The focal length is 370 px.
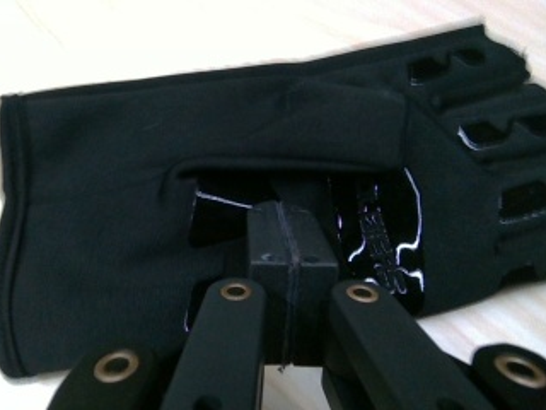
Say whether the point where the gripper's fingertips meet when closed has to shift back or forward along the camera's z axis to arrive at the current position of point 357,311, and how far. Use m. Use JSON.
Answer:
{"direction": "back", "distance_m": 0.046}

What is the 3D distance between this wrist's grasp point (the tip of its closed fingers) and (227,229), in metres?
0.013

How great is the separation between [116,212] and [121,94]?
0.051 meters

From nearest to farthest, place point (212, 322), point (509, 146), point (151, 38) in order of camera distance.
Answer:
point (212, 322), point (509, 146), point (151, 38)

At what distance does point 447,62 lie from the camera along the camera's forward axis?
152mm

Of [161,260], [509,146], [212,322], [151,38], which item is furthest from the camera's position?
[151,38]

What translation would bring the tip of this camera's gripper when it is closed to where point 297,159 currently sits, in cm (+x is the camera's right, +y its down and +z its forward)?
(0.9, -2.1, 1.1)

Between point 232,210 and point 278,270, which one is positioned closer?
point 278,270

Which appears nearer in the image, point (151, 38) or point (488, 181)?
point (488, 181)

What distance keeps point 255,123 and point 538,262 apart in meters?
0.101

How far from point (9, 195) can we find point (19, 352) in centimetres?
4.9

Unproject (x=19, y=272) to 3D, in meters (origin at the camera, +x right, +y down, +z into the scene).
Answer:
(-0.065, 0.017, 0.089)

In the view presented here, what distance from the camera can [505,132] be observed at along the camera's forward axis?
0.128 m

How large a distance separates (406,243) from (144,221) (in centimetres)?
7.5

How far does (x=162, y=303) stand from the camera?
9.2 centimetres

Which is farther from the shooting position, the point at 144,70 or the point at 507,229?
the point at 144,70

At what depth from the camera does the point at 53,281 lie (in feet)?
0.293

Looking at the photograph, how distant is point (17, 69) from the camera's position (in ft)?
0.465

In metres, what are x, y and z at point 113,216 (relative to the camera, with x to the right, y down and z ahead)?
(-0.049, 0.003, 0.109)

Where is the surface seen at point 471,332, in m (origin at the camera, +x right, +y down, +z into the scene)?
(0.059, 0.038, 0.115)

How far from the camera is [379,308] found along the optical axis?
0.067 metres

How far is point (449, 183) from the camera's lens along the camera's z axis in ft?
0.375

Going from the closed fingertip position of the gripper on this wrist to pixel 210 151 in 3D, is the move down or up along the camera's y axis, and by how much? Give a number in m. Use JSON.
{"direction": "up", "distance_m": 0.025}

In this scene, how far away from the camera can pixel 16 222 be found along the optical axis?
0.096 m

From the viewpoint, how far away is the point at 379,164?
11.8 centimetres

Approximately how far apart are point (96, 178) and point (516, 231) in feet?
0.407

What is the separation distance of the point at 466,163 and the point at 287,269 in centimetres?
7.5
